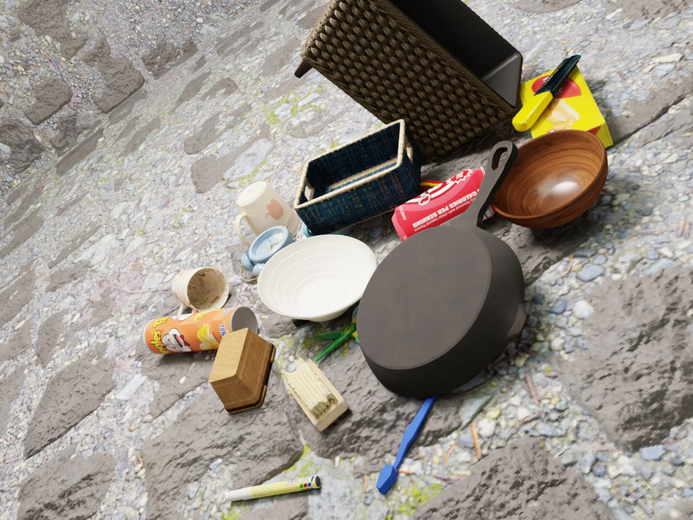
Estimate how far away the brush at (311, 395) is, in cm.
85.6
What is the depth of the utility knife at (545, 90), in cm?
97.5
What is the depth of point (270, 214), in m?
1.155
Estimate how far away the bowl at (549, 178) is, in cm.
84.2
